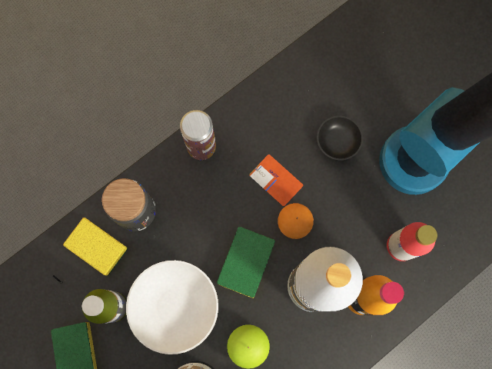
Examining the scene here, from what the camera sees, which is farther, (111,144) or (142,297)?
(111,144)

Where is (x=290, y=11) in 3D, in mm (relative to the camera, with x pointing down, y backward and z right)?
(-555, -2000, 145)

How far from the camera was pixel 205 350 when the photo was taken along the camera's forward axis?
3.494 ft

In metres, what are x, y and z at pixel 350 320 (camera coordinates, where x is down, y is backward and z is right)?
(0.236, -1.076, 0.182)

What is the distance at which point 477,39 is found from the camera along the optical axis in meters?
1.184

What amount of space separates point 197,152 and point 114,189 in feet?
0.534

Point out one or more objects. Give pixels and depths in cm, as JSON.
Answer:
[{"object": "card", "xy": [276, 180], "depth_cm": 112.6}, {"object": "sponge", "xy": [246, 262], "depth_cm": 106.9}]

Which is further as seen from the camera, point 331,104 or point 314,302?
point 331,104

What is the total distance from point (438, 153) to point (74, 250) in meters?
0.620

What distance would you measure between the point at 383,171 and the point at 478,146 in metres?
0.188

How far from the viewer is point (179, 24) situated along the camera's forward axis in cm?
199.0

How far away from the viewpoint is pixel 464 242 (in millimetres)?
1104

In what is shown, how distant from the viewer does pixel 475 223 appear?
111.2 cm

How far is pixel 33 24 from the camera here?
6.524 ft

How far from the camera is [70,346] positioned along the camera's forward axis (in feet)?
3.406

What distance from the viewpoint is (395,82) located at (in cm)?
116.6

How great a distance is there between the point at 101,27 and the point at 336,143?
1139 mm

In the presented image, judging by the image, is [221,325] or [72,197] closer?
[221,325]
